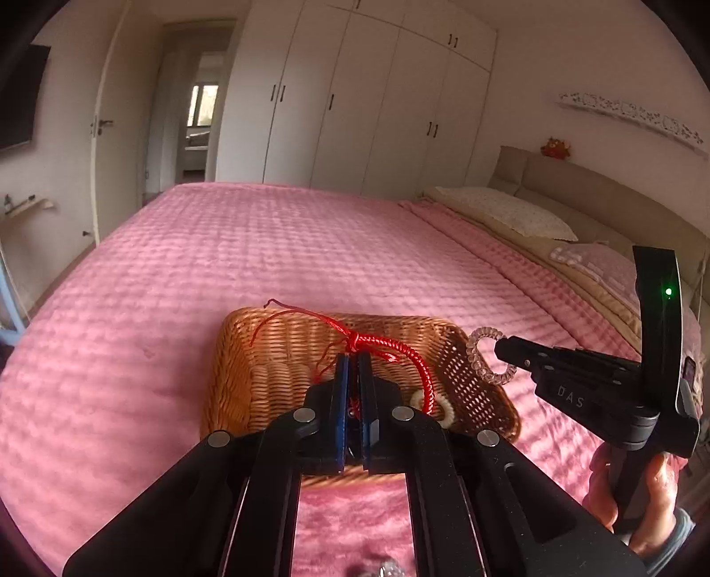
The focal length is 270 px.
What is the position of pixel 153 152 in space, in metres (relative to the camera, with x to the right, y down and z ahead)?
(-2.620, -1.842, 2.467)

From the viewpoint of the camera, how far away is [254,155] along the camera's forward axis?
1.642m

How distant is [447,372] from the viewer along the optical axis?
0.329 metres

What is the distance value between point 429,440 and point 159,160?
4.023 metres

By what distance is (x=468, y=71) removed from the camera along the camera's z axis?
1.633 metres

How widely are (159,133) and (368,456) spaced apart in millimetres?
4013

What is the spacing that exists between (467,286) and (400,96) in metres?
1.827

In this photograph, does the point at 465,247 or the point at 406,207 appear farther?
the point at 406,207

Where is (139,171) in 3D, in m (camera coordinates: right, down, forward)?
(-2.213, -1.251, 1.944)

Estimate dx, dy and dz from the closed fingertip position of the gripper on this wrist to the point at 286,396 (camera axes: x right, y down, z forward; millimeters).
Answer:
(-68, 68, 123)

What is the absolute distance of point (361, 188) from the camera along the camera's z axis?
2.032 meters

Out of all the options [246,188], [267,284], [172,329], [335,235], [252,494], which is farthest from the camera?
[246,188]

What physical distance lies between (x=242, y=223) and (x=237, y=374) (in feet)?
1.750

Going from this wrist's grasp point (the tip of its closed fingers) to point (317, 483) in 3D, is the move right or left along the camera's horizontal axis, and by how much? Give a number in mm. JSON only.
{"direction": "left", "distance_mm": 24}

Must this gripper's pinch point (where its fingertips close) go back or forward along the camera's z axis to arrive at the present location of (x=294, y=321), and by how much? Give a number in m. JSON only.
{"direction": "forward", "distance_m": 0.166}

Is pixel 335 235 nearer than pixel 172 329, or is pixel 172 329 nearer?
pixel 172 329

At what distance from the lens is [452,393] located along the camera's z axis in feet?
1.006

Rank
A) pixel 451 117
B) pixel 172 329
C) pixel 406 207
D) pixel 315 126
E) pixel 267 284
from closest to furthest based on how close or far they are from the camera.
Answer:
pixel 172 329 < pixel 267 284 < pixel 406 207 < pixel 315 126 < pixel 451 117

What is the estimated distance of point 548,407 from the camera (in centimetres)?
31.6

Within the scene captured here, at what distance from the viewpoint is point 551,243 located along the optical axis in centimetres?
84.2

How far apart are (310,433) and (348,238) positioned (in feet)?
2.216

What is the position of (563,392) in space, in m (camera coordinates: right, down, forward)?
(0.111, 0.052, 0.106)

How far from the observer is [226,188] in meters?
0.980

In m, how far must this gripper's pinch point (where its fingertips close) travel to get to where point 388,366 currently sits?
0.212

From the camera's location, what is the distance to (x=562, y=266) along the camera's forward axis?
29.63 inches

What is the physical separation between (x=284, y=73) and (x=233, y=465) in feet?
6.803

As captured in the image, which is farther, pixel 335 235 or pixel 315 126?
pixel 315 126
